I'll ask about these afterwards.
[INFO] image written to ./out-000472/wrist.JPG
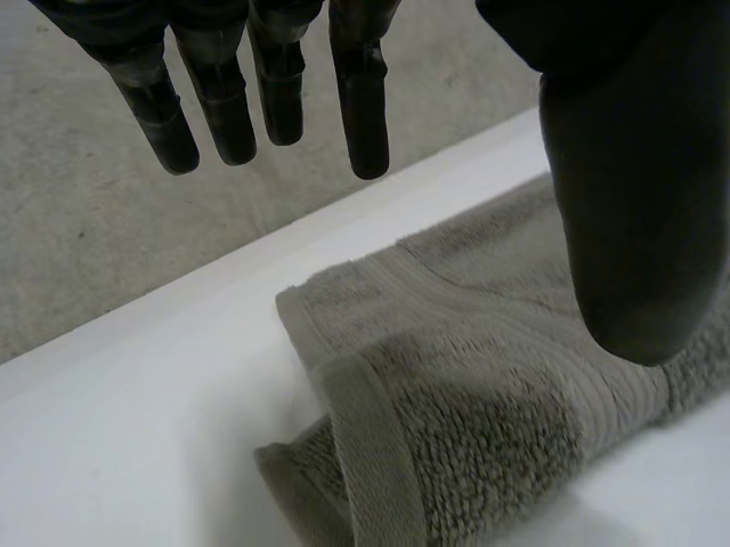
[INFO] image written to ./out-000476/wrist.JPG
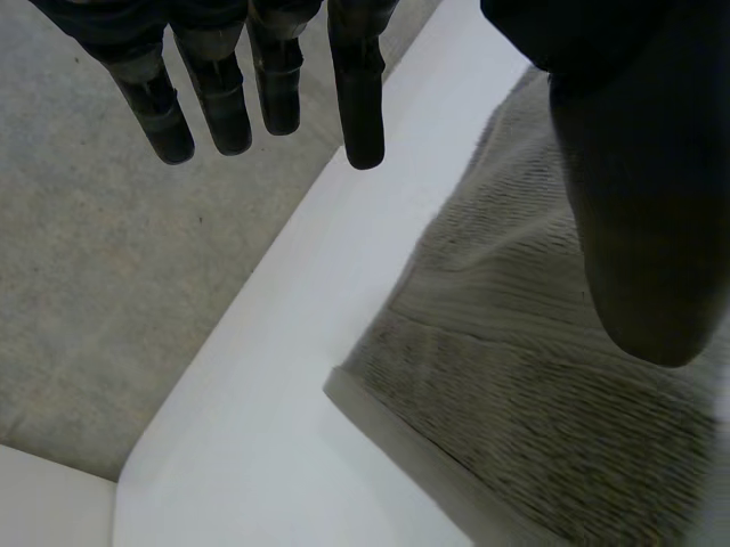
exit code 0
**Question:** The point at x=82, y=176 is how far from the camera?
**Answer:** 0.536 m

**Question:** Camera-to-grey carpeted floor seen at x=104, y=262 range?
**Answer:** 0.560 m

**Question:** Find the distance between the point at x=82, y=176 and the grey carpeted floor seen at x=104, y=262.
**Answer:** 0.108 m

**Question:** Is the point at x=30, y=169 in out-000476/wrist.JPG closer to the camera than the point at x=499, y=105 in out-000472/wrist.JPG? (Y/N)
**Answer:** Y

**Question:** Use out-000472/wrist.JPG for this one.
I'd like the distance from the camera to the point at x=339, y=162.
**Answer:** 0.696 m

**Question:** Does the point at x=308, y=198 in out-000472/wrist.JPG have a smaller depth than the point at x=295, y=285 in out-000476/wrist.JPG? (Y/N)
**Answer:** N

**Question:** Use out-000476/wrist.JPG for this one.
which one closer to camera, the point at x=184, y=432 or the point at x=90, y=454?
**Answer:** The point at x=184, y=432

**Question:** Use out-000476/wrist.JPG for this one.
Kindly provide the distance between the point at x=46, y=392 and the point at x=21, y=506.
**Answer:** 0.138 m

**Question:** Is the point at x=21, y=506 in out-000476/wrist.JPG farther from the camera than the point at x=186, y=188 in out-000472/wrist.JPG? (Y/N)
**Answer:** N

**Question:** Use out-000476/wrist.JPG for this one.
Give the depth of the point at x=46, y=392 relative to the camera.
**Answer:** 0.554 m

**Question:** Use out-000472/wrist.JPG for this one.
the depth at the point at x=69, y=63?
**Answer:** 0.505 m

